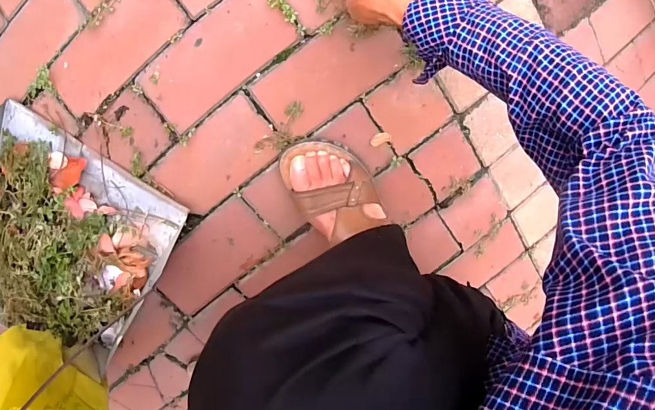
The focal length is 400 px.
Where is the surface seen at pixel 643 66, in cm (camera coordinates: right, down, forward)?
(64.9, -28.0, 59.2)

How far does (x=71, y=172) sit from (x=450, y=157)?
1.868 feet

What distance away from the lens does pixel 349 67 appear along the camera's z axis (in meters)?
0.508

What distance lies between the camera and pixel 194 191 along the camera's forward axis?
543 millimetres

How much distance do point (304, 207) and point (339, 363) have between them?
385 mm

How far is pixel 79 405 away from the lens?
1.491 ft

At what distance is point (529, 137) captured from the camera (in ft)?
1.000

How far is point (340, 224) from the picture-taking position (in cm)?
52.7

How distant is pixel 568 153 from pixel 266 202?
1.322ft

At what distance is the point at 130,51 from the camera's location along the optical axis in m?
0.448

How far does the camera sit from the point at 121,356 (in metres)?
0.641

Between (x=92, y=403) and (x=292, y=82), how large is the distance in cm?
57.6

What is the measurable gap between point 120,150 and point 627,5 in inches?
36.09

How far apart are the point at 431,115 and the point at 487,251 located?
29.6 cm

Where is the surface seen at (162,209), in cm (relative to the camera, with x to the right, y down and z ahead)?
(-23.2, 0.9, 52.4)

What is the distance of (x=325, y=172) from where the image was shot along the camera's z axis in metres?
0.522

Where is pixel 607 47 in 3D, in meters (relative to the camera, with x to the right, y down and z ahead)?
(0.519, -0.291, 0.563)

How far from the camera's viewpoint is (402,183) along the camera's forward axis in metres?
0.595
